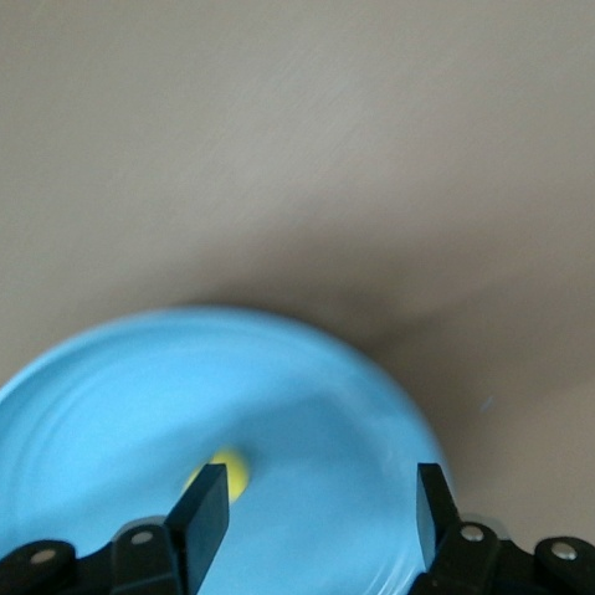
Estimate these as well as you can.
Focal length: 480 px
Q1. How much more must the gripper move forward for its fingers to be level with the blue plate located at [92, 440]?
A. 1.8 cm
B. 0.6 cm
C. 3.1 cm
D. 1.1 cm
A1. C

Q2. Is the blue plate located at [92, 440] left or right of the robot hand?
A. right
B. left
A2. B

